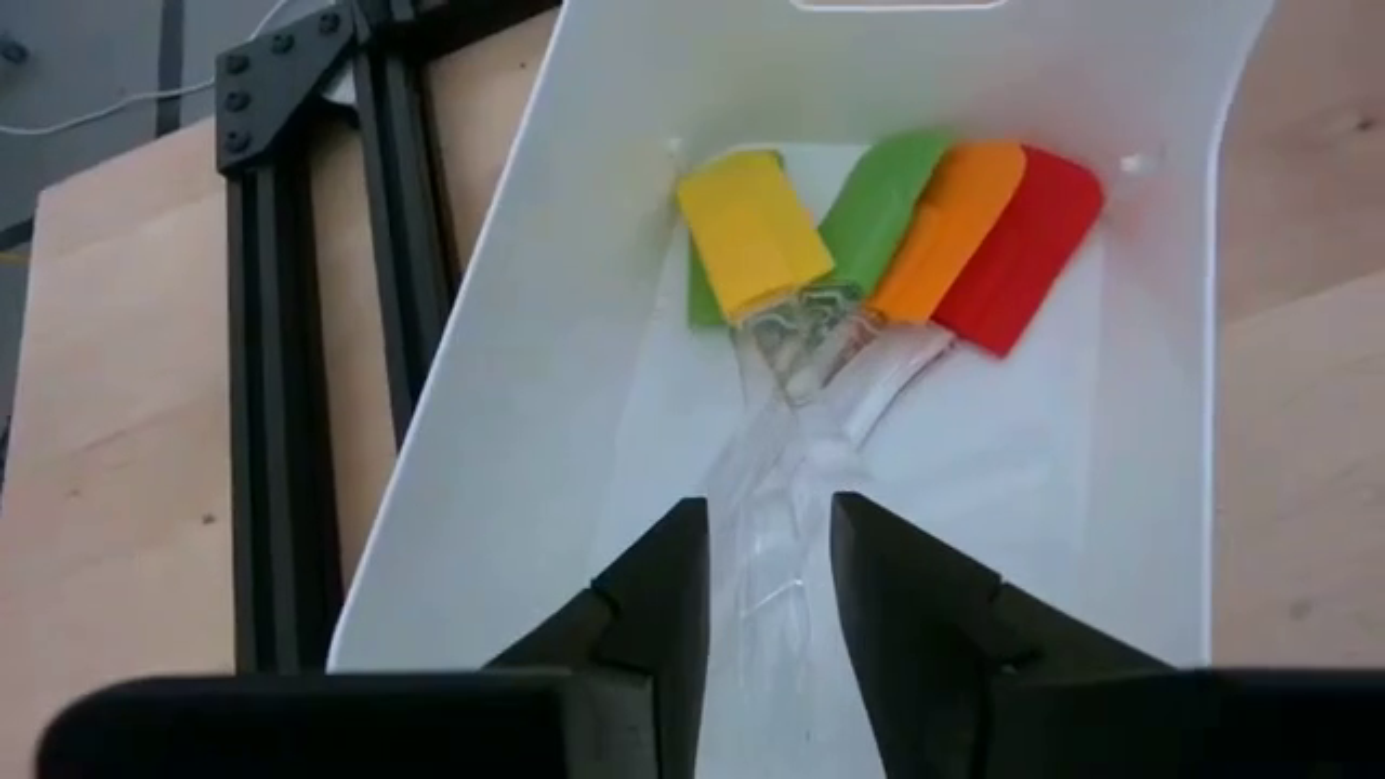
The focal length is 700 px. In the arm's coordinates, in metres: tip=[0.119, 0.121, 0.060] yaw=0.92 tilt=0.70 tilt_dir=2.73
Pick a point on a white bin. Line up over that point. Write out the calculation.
White bin: pixel (1041, 453)
Where the gripper would land: (796, 565)
Error right in the picture: about 0.063 m
Error up in the picture: about 0.026 m
Picture right, in the arm's axes = (cos(yaw), sin(yaw)) = (cos(0.92), sin(0.92)) = (0.606, 0.796)
Picture up, in the arm's axes = (-sin(yaw), cos(yaw)) = (-0.796, 0.606)
Move = error right * picture right + error up * picture up = 0.063 * (0.606, 0.796) + 0.026 * (-0.796, 0.606) = (0.017, 0.066) m
New position = tip + move = (0.119, 0.121) + (0.017, 0.066) = (0.136, 0.187) m
Distance to move = sqrt(0.017^2 + 0.066^2) = 0.068 m
Lined up before the move (within 0.02 m)? 0.068 >= 0.02, so no
